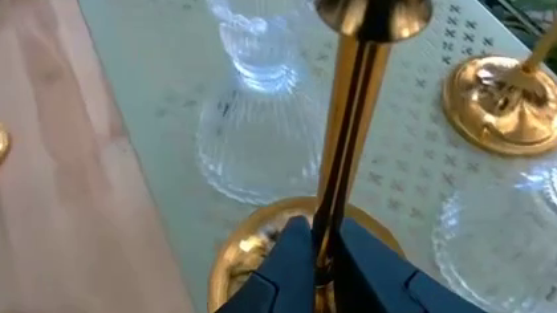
Q1. Tell me the distance from the camera to point (186, 117). A rough figure will do.
A1. 225 millimetres

Q2. Which is farther out, point (406, 55) or point (12, 263)?
A2. point (12, 263)

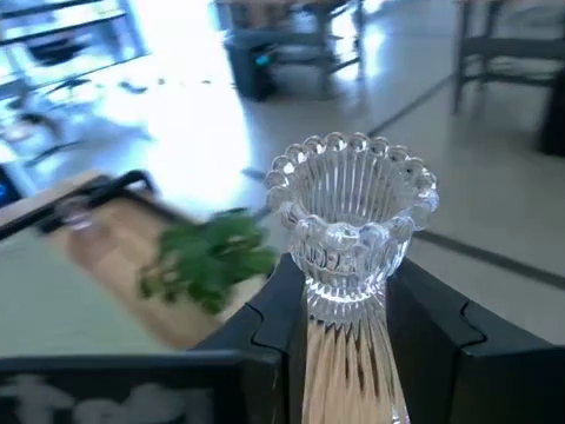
Q3. Tell me the distance from the camera to point (477, 297). A rough figure will do.
A3. 1449 millimetres

Q4. Which is farther out, point (546, 189) or point (127, 169)?
A4. point (127, 169)

